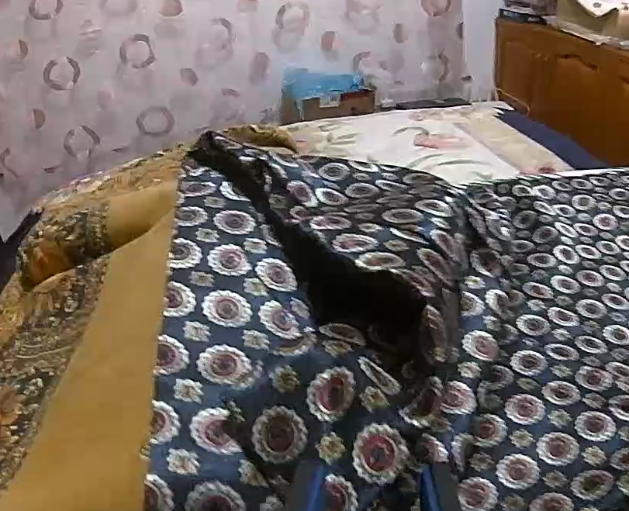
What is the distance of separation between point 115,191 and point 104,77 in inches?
71.16

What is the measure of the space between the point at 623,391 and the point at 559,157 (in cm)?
109.3

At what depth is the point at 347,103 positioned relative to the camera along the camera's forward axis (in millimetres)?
1836

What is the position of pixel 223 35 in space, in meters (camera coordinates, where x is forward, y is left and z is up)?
(1.800, 0.389, 0.920)

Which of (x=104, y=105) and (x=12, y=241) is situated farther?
(x=104, y=105)

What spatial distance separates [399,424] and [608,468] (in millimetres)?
90

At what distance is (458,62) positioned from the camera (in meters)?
2.07

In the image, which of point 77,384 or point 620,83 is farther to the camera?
point 620,83

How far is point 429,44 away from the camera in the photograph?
2.00 meters

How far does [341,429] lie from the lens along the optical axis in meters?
0.14

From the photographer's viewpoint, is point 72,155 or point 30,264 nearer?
point 30,264

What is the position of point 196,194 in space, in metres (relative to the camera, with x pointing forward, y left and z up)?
(0.204, 0.052, 0.028)

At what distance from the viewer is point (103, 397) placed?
0.14 m

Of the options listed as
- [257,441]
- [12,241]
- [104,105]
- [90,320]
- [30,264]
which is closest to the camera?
[257,441]

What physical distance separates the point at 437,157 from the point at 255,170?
0.98 metres

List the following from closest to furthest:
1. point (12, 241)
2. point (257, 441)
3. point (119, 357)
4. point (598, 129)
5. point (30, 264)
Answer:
point (257, 441), point (119, 357), point (30, 264), point (12, 241), point (598, 129)

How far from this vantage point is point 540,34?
175.3 cm

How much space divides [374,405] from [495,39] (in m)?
2.39

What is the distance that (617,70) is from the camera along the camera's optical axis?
1390mm

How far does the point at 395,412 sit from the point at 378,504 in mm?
32

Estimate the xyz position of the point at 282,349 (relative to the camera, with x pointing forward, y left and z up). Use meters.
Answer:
(0.149, 0.010, -0.030)

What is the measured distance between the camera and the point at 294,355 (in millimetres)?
147

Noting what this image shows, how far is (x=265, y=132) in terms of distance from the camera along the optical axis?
32.8cm
